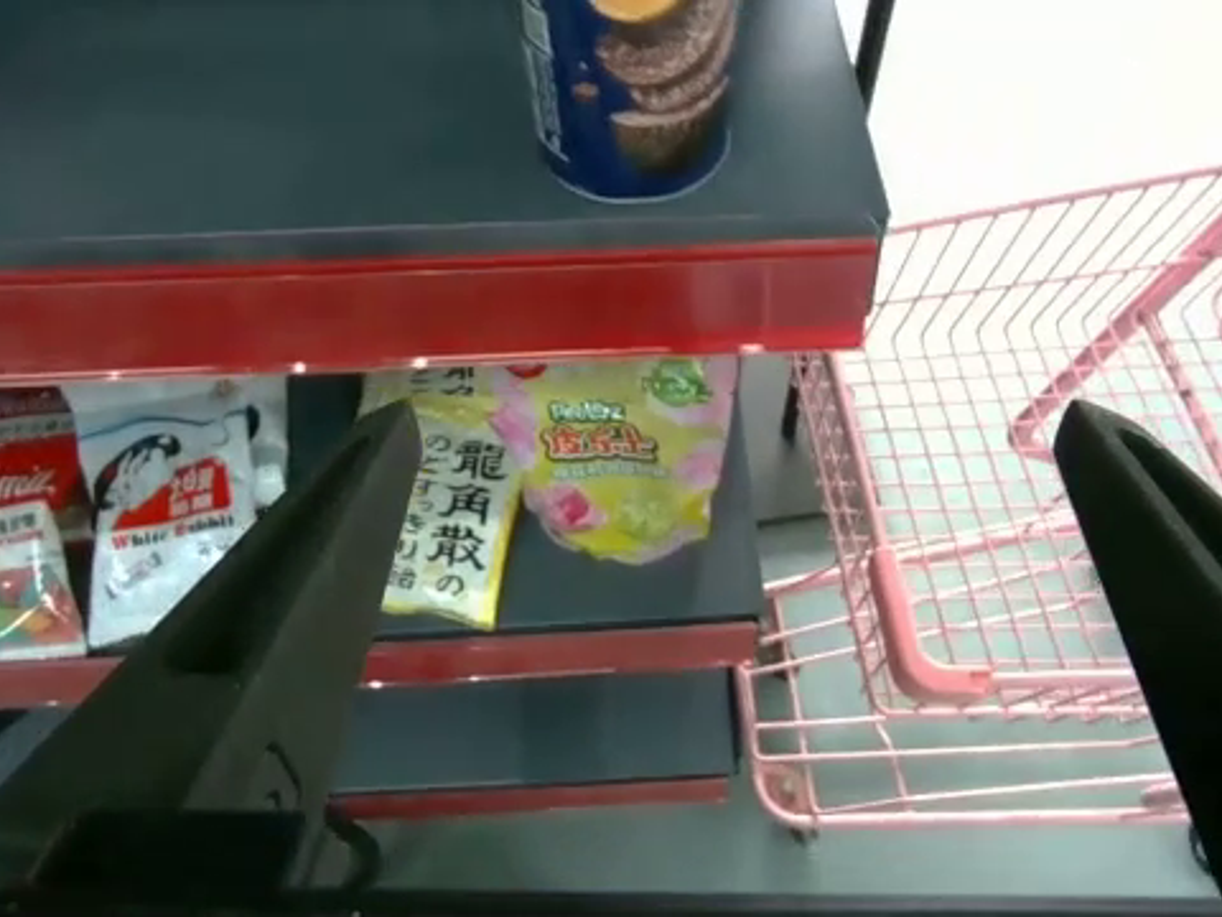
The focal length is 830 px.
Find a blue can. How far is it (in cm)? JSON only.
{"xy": [625, 54], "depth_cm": 22.1}
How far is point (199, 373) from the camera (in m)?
0.281
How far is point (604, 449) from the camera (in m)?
0.564
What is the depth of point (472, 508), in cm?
65.7
